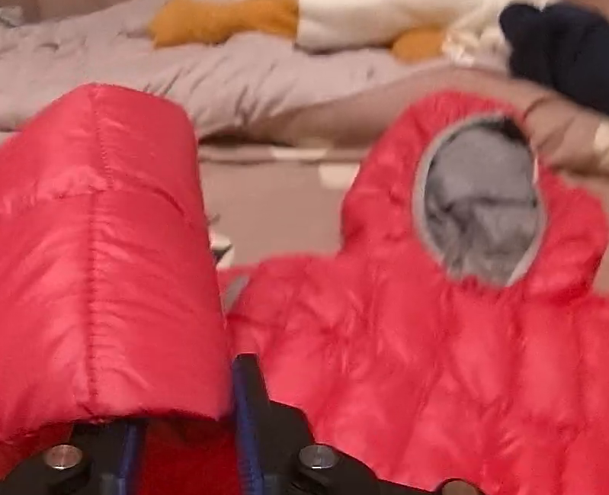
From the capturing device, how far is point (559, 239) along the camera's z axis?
28.2 cm

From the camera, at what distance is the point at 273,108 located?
0.444 metres

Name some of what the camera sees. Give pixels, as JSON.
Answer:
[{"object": "grey quilt", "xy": [125, 76]}]

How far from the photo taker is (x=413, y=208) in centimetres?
32.6

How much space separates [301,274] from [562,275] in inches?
6.94

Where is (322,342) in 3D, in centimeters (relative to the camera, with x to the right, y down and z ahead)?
(0.8, 3.9, 19.6)

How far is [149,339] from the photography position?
0.096 m

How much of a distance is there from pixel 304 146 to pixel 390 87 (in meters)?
0.101

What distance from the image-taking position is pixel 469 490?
7.3cm

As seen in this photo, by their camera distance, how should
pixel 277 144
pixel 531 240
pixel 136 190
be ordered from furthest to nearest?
pixel 277 144 > pixel 531 240 > pixel 136 190

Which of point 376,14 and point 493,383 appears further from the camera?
point 376,14

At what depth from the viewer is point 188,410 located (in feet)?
0.308

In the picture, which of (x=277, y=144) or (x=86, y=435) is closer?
(x=86, y=435)

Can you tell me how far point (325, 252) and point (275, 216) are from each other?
59mm

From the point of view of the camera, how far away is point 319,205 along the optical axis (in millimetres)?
383

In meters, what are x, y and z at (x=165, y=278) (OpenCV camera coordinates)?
(-0.033, 0.008, 0.109)

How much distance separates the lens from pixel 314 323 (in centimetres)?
20.0

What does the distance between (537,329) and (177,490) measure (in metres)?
0.207
